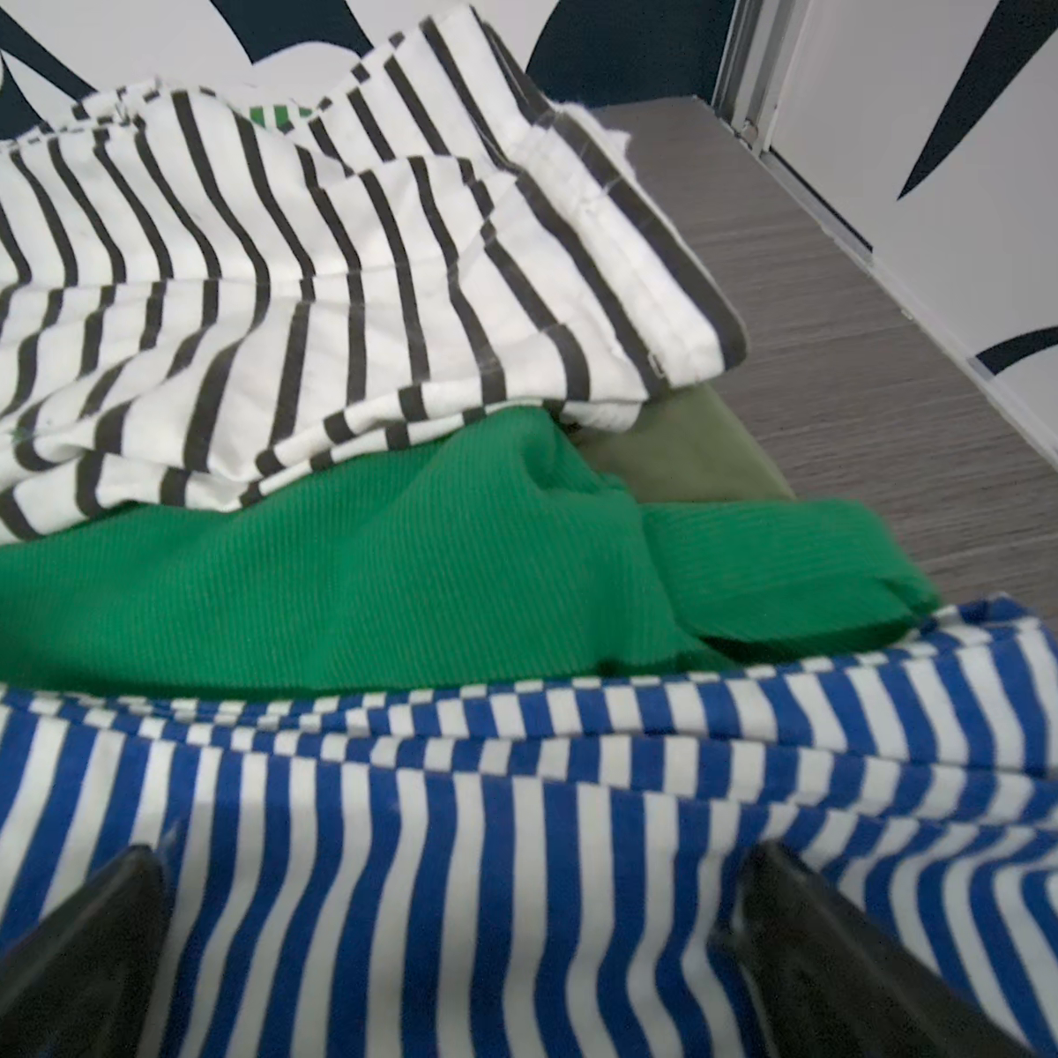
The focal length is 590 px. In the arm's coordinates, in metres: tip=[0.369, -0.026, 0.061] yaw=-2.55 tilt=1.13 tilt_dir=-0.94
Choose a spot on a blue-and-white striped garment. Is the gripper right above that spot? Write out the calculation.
Blue-and-white striped garment: at (476, 778)
Spot straight below the gripper: (484, 871)
Gap right in the picture ~ -0.001 m
Gap up in the picture ~ 0.013 m
Picture right, in the arm's axes = (cos(yaw), sin(yaw)) = (cos(-2.55), sin(-2.55)) = (-0.830, -0.558)
Picture up, in the arm's axes = (-sin(yaw), cos(yaw)) = (0.558, -0.830)
Move = gap right * picture right + gap up * picture up = -0.001 * (-0.830, -0.558) + 0.013 * (0.558, -0.830) = (0.008, -0.010) m
Target = tip + move = (0.369, -0.026) + (0.008, -0.010) = (0.377, -0.036) m
Length of the move = sqrt(0.008**2 + (-0.010)**2) = 0.013 m
Lined up (within 0.02 m)? 0.013 < 0.02, so yes
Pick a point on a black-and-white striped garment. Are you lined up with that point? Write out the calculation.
Black-and-white striped garment: at (247, 320)
Spot straight below the gripper: (484, 871)
Gap right in the picture ~ -0.079 m
Gap up in the picture ~ 0.151 m
Picture right, in the arm's axes = (cos(yaw), sin(yaw)) = (cos(-2.55), sin(-2.55)) = (-0.830, -0.558)
Picture up, in the arm's axes = (-sin(yaw), cos(yaw)) = (0.558, -0.830)
Move = gap right * picture right + gap up * picture up = -0.079 * (-0.830, -0.558) + 0.151 * (0.558, -0.830) = (0.150, -0.081) m
Target = tip + move = (0.369, -0.026) + (0.150, -0.081) = (0.519, -0.107) m
Length of the move = sqrt(0.150**2 + (-0.081)**2) = 0.170 m
Lined up (within 0.02 m)? 0.170 >= 0.02, so no
